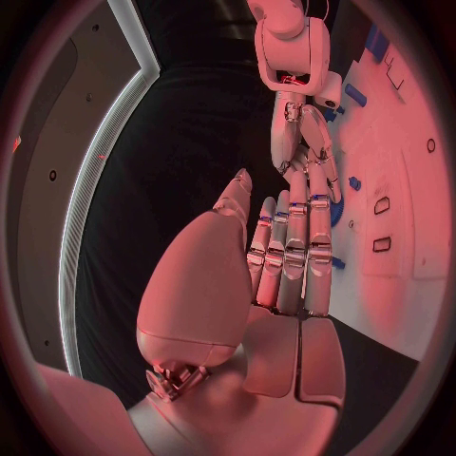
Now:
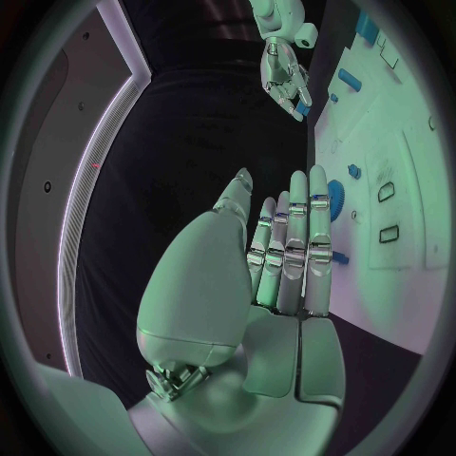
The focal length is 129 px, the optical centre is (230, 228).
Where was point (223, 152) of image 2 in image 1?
[229, 152]
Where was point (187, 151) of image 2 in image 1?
[193, 148]
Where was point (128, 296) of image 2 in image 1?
[129, 288]
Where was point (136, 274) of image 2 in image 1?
[138, 266]
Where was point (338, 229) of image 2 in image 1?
[336, 235]
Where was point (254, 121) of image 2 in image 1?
[260, 122]
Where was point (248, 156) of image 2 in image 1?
[253, 157]
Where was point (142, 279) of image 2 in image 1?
[144, 272]
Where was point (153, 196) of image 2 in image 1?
[158, 190]
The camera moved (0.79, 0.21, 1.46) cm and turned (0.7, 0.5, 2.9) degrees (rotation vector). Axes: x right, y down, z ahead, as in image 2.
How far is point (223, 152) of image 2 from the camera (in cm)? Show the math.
In image 1: (229, 152)
Lens distortion: too large to triangulate
Depth by eye ≈ 68.4 cm
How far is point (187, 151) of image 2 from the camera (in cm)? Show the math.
In image 1: (193, 148)
Lens distortion: too large to triangulate
Depth by eye ≈ 72.3 cm
